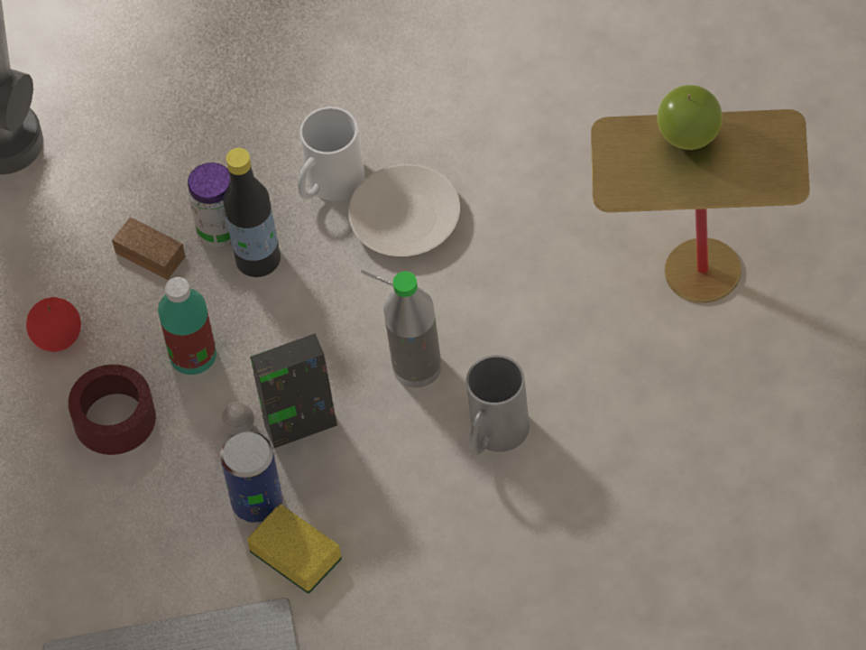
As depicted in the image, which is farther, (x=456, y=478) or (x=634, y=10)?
(x=634, y=10)

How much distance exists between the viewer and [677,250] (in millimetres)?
5116

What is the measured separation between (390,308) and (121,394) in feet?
1.29

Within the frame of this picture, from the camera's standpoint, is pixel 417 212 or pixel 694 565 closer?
pixel 694 565

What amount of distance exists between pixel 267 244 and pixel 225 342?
13.9 centimetres

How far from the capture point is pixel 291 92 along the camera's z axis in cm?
531.0

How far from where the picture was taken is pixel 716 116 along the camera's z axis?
4855 millimetres

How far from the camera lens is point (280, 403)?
16.169 feet

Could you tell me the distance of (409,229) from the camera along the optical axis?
517.0 cm

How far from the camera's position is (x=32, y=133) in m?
5.26

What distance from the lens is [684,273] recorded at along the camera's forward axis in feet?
16.72

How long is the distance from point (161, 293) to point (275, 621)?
52.5cm

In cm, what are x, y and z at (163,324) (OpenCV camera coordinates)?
(-34.2, -0.1, 499.6)

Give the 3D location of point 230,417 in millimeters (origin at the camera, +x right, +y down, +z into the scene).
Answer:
(-257, 117, 4992)

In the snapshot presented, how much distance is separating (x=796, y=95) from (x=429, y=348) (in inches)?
25.60

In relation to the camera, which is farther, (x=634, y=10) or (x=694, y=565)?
(x=634, y=10)

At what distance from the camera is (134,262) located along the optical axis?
517.6 cm

